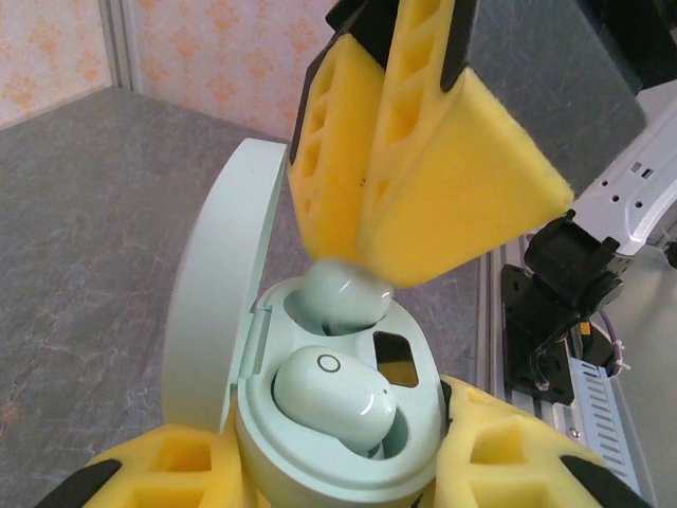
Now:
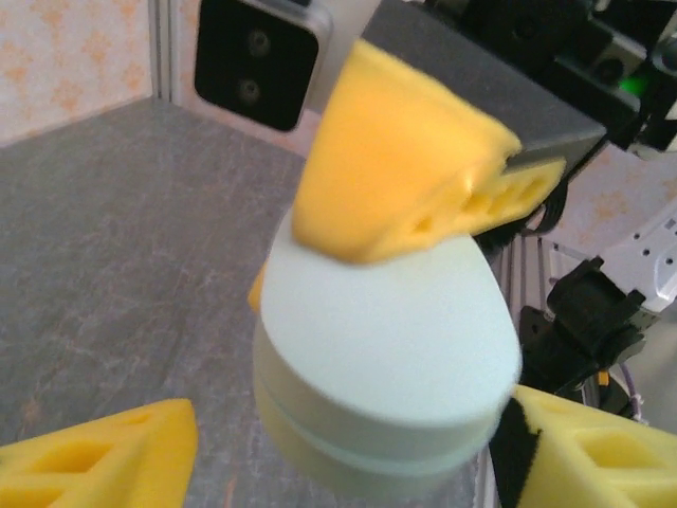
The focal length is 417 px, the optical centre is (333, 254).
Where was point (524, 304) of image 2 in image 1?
[504, 263]
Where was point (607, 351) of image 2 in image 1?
[588, 301]
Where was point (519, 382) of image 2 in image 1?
[503, 340]
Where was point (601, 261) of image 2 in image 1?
[573, 213]
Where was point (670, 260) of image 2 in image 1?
[639, 203]
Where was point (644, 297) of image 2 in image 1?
[618, 243]
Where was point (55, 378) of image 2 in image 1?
[31, 377]
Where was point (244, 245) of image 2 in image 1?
hidden
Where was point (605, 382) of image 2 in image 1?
[587, 331]
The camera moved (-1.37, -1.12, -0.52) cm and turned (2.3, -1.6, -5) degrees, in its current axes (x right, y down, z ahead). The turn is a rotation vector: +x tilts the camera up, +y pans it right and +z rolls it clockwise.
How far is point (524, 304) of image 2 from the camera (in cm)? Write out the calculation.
Match in image 1: (504, 263)
Lens distortion: small
Corrected for the turn = (504, 263) rotated by (-2.3, 1.6, 5) degrees = (516, 296)
Parallax in x = 516 - 524 = -8 px, too small to triangulate
Depth by eye: about 57.8 cm
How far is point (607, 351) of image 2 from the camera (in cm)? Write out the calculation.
Match in image 1: (588, 301)
Lens distortion: small
Corrected for the turn = (588, 301) rotated by (-2.3, 1.6, 5) degrees = (600, 342)
Parallax in y = 342 - 351 = -9 px, too small to triangulate
Depth by eye: about 38.7 cm
